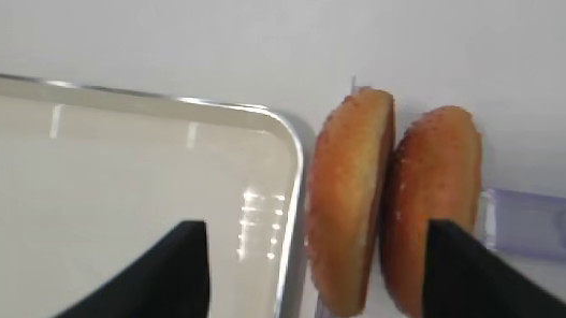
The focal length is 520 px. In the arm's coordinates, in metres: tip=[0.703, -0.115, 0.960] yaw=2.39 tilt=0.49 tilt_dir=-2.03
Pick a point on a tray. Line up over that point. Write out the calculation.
Tray: at (86, 173)
Going straight down, the gripper lands at: (339, 234)
Offset right in the picture ≈ -0.159 m
Offset up in the picture ≈ 0.024 m
Picture right, in the arm's axes = (cos(yaw), sin(yaw)) = (cos(2.39), sin(2.39)) = (-0.731, 0.683)
Picture up, in the arm's axes = (-sin(yaw), cos(yaw)) = (-0.683, -0.731)
Move = offset right × picture right + offset up × picture up = -0.159 × (-0.731, 0.683) + 0.024 × (-0.683, -0.731) = (0.100, -0.126) m
Goal = tip + move = (0.703, -0.115) + (0.100, -0.126) = (0.803, -0.241) m
Distance to move = √(0.100² + (-0.126)²) = 0.161 m
Lined up already (within 0.02 m)? 0.161 ≥ 0.02, so no
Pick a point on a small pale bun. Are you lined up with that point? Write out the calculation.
Small pale bun: at (353, 146)
Going straight down, the gripper lands at: (339, 234)
Offset right in the picture ≈ 0.005 m
Offset up in the picture ≈ 0.030 m
Picture right, in the arm's axes = (cos(yaw), sin(yaw)) = (cos(2.39), sin(2.39)) = (-0.731, 0.683)
Picture up, in the arm's axes = (-sin(yaw), cos(yaw)) = (-0.683, -0.731)
Move = offset right × picture right + offset up × picture up = 0.005 × (-0.731, 0.683) + 0.030 × (-0.683, -0.731) = (-0.024, -0.019) m
Goal = tip + move = (0.703, -0.115) + (-0.024, -0.019) = (0.679, -0.134) m
Distance to move = √((-0.024)² + (-0.019)²) = 0.031 m
Lined up (within 0.02 m)? 0.031 ≥ 0.02, so no
